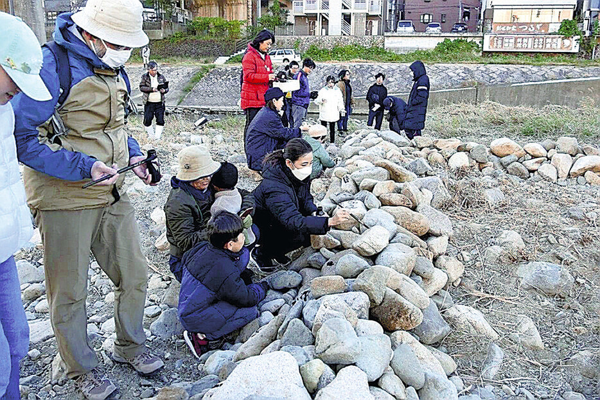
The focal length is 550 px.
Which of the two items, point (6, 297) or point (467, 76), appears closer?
point (6, 297)

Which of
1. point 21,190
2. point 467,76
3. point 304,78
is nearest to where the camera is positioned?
point 21,190

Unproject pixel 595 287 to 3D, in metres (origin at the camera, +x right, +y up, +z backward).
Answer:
(2.09, -0.62, -3.89)

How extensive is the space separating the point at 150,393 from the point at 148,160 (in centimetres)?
110

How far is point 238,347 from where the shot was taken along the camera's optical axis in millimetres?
2896

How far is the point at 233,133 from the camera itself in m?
9.05

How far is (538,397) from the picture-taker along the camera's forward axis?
108 inches

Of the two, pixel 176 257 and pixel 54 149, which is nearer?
pixel 54 149

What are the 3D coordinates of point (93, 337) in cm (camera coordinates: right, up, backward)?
(-115, -77, -307)

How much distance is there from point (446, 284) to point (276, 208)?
1.26 m

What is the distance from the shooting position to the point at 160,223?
4766mm

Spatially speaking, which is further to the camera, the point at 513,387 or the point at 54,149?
the point at 513,387

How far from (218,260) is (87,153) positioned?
90 cm

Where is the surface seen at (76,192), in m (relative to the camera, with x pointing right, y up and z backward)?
(-0.94, 0.03, -2.31)

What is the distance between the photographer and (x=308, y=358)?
223 cm

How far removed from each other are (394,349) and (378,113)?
7.20m

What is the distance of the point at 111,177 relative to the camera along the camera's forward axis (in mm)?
2275

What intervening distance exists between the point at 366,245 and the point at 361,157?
8.93 ft

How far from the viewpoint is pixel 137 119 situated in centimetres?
1091

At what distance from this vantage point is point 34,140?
2113 millimetres

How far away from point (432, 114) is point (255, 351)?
28.6 feet

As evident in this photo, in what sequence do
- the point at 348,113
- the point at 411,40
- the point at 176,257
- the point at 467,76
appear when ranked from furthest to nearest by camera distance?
the point at 411,40
the point at 467,76
the point at 348,113
the point at 176,257

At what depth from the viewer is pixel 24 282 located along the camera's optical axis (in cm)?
384
